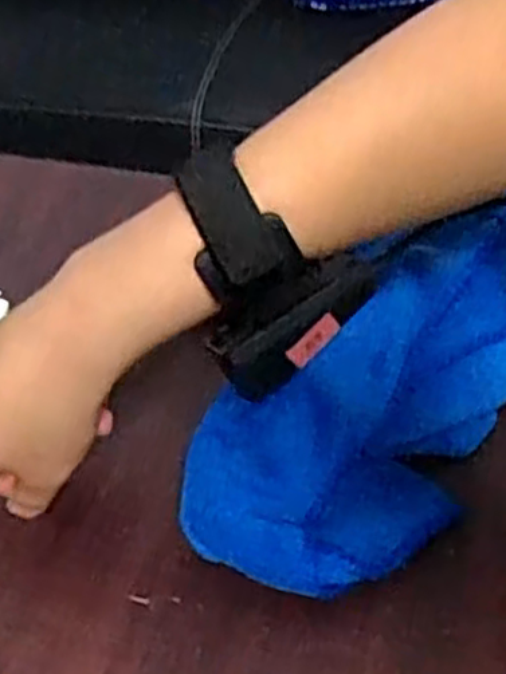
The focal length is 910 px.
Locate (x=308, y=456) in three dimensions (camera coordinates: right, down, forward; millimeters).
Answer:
(24, 52, 395)

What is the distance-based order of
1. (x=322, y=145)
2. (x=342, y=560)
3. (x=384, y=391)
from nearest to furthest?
(x=322, y=145) → (x=342, y=560) → (x=384, y=391)

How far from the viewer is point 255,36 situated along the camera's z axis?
178.8 cm

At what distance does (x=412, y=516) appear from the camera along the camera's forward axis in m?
0.39

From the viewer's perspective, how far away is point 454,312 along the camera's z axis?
435mm

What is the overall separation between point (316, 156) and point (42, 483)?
16.7 centimetres

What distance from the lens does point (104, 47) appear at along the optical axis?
1926 millimetres

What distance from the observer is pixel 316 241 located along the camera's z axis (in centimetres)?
32.3

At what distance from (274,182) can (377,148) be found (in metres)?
0.04

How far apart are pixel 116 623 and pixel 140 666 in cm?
2.2

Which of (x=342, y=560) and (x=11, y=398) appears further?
(x=342, y=560)

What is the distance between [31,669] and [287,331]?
167 millimetres

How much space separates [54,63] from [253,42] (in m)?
0.48

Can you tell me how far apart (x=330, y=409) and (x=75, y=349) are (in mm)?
134

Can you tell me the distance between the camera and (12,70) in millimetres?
2056

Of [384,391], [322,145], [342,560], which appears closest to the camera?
[322,145]

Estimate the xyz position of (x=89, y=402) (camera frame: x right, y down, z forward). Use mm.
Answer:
(-59, 24, 332)

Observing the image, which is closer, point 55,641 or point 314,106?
point 314,106

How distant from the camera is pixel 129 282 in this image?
317 mm

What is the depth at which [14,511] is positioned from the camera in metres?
0.42

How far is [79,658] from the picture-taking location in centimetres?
36.2

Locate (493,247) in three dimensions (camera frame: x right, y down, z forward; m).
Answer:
(0.119, -0.044, 0.450)

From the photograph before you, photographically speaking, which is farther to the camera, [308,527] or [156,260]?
[308,527]
